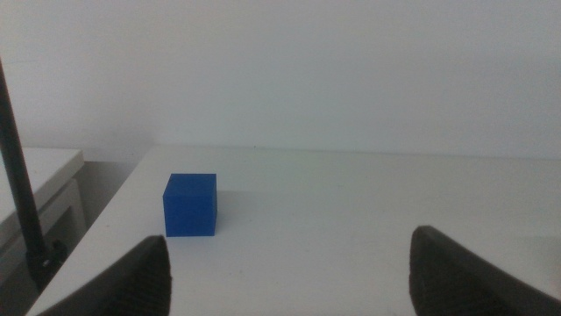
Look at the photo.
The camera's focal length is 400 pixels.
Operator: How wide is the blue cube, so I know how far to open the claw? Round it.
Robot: About 5 cm.
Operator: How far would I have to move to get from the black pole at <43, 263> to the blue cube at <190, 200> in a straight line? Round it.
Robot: About 21 cm.
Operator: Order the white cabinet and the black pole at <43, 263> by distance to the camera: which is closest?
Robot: The black pole.
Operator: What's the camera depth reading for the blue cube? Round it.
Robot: About 42 cm.
